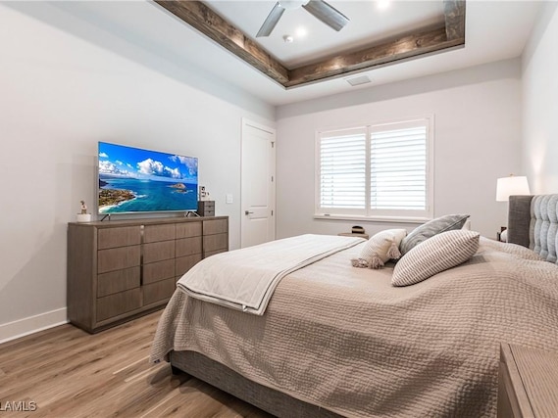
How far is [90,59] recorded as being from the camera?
2765 mm

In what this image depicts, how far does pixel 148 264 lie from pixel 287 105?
3.63m

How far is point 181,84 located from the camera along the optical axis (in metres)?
3.61

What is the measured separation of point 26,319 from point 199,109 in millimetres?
2858

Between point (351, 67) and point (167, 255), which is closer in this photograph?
point (167, 255)

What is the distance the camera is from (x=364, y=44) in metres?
3.52

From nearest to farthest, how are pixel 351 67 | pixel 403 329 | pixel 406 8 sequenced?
pixel 403 329, pixel 406 8, pixel 351 67

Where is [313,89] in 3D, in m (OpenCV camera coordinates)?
(0.53, -1.84, 4.42)

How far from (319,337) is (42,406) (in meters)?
1.55

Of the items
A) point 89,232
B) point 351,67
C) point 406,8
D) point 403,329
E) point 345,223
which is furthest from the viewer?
point 345,223

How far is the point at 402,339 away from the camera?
42.0 inches

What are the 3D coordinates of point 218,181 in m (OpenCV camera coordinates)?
(-0.88, -0.40, 4.17)

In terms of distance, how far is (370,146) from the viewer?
14.3ft

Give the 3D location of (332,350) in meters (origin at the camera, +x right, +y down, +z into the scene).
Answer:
(0.23, 0.60, 1.21)

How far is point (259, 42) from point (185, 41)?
0.87 metres

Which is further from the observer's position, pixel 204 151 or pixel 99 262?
pixel 204 151

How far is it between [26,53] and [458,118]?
4.61m

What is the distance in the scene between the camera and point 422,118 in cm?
396

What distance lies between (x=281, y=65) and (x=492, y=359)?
414 centimetres

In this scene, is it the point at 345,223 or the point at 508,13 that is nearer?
the point at 508,13

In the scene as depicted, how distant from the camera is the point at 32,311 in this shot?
2.45 metres

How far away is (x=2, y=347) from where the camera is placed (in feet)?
7.23

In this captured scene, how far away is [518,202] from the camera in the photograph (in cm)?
214
